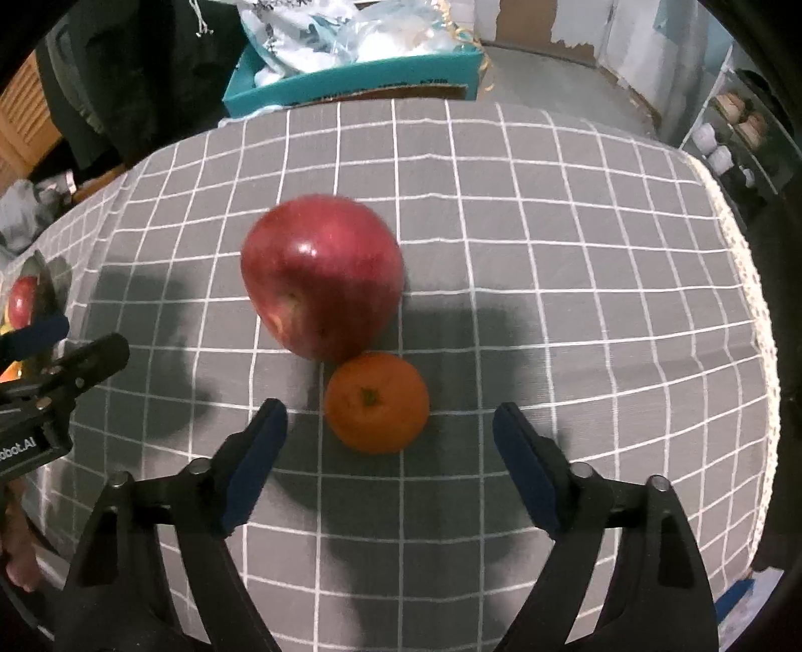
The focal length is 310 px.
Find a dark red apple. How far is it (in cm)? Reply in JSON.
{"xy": [321, 261], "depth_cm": 10.4}
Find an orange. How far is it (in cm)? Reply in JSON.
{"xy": [377, 397], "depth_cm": 11.2}
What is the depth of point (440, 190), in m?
0.183
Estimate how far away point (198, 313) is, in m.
0.170
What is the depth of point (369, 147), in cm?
19.0
